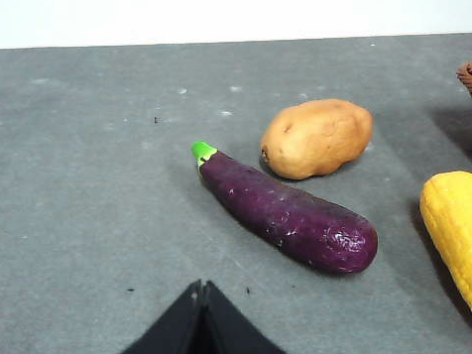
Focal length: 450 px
### Which is nearer the left edge of the frame, the eggplant at x=311, y=229 or the bumpy yellow cob at x=468, y=228?
(a) the bumpy yellow cob (b) the eggplant
(b) the eggplant

### To slide the eggplant at x=311, y=229 toward the centre of the photo, which side of it should I push, right or left?
(a) left (b) right
(b) right

### To switch this shot from landscape to portrait, suppose you rotate it a quarter turn to the left, counterclockwise. Would the potato at x=311, y=137 then sit below or above the bumpy yellow cob at x=468, y=228?
(a) above (b) below
(b) below

### If you convert top-origin pixel y to y-up coordinates using y' = height - y, which has the smaller y', the potato at x=311, y=137 or the bumpy yellow cob at x=468, y=228?
(a) the bumpy yellow cob (b) the potato
(a) the bumpy yellow cob

### From the camera's point of view, which way should the gripper move to get away from the potato at x=311, y=137, right or left?
(a) left (b) right
(a) left

